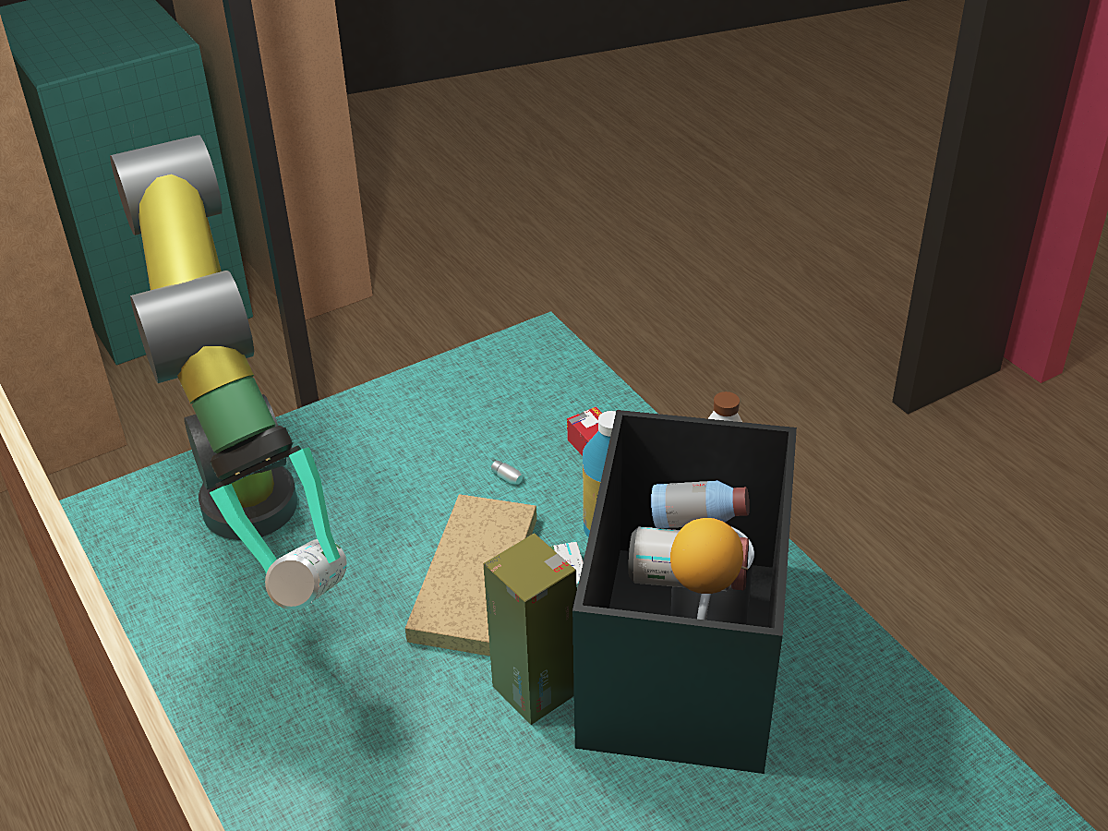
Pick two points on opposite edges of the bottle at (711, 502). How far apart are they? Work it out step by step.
Real span ≈ 10.1 cm
Endpoints: (652, 507), (748, 500)
Span in pixels = sqrt((748 - 652)^2 + (507 - 500)^2) = 96 px
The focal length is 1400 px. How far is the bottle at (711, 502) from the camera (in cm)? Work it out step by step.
Distance from the camera = focal length * real span / span in pixels = 1400 * 10.1 / 96 = 147.3 cm
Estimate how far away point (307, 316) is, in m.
3.50
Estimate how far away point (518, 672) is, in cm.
147.0
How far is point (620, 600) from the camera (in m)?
1.64
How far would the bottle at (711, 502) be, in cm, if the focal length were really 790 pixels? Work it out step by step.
Distance from the camera = focal length * real span / span in pixels = 790 * 10.1 / 96 = 83.1 cm
